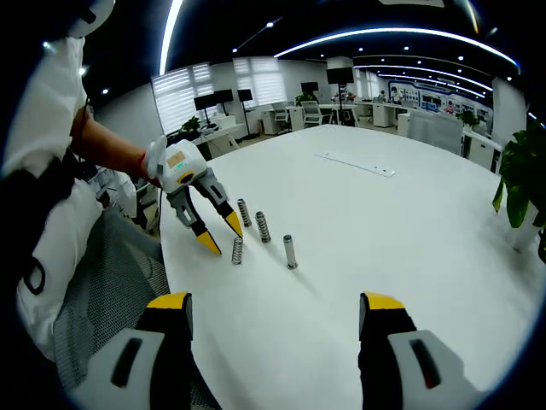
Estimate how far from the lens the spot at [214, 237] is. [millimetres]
350 mm
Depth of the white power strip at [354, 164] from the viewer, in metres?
0.525 m
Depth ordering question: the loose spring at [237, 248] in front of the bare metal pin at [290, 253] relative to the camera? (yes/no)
No
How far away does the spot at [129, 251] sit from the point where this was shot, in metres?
0.264 m
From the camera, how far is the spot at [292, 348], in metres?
0.159 m
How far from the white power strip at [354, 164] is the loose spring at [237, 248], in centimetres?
44.4 cm
